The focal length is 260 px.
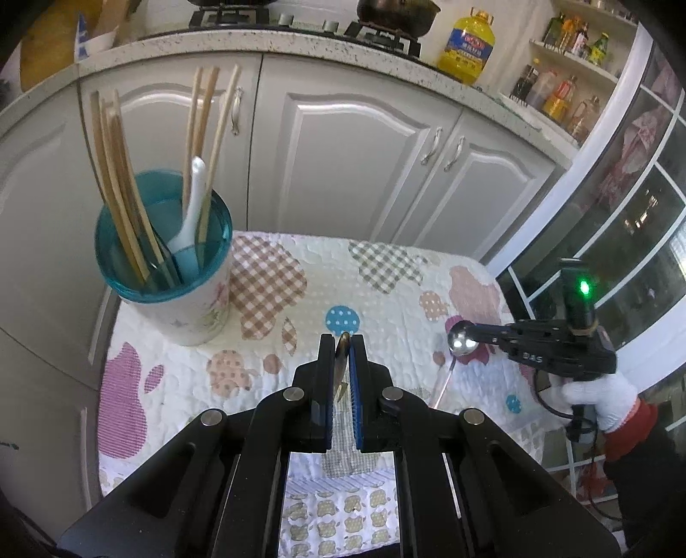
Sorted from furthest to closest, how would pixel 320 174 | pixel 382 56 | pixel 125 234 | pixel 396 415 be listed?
pixel 320 174 > pixel 382 56 > pixel 125 234 > pixel 396 415

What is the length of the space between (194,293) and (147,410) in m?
0.150

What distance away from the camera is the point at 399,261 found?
38.8 cm

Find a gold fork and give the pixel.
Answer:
(341,365)

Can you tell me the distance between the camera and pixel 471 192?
681 mm

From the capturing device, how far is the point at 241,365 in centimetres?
24.7

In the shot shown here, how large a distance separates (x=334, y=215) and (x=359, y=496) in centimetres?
65.4

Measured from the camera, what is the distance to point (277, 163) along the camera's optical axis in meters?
0.555

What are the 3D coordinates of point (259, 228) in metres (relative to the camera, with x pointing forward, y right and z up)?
(0.720, -0.228, 0.150)

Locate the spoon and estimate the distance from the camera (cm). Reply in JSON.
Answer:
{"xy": [461, 341], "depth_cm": 29.1}

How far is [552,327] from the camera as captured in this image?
0.756 ft

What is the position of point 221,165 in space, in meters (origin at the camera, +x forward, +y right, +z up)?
(0.528, -0.273, 0.267)

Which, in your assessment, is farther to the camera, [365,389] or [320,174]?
[320,174]

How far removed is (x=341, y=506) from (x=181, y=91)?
2.274ft

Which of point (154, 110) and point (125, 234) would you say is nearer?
point (125, 234)

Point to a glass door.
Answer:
(622, 241)

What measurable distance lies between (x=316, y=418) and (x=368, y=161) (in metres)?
0.605

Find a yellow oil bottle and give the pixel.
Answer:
(470, 43)

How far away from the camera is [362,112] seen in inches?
18.56

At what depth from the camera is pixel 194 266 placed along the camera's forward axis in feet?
0.678

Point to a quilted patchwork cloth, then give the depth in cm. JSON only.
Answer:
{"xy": [386, 292], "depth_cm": 35.1}

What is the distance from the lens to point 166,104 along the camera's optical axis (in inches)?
14.32
